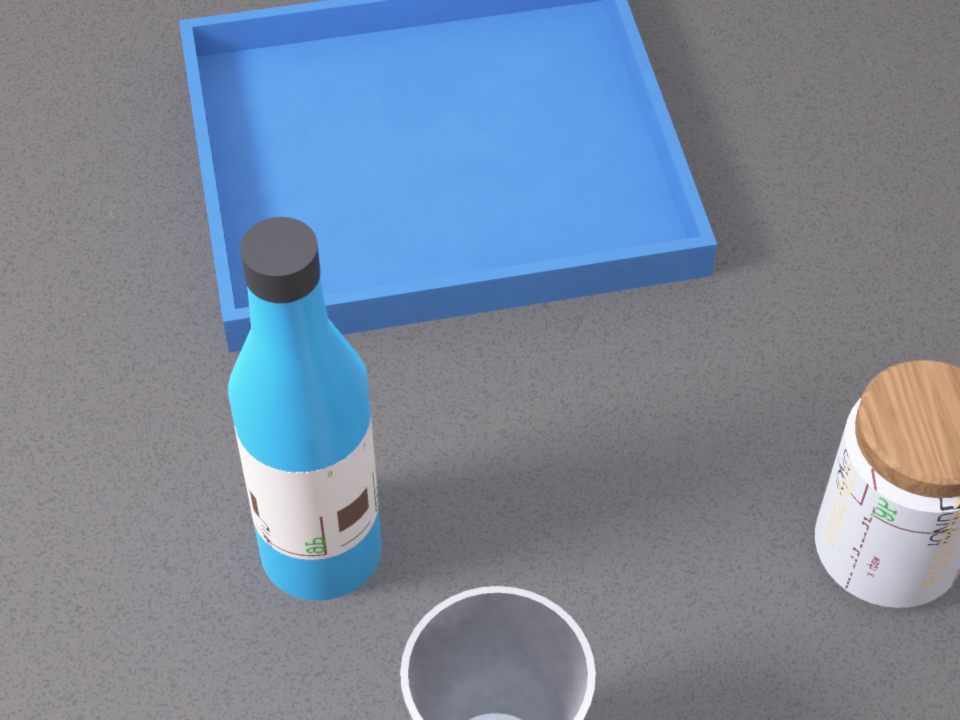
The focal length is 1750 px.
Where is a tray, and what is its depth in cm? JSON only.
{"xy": [442, 154], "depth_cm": 101.5}
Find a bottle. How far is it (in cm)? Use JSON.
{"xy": [303, 423], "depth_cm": 72.9}
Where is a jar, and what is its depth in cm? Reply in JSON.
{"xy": [897, 489], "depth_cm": 76.9}
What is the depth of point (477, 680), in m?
0.785
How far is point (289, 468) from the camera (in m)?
0.750
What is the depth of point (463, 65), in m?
1.058
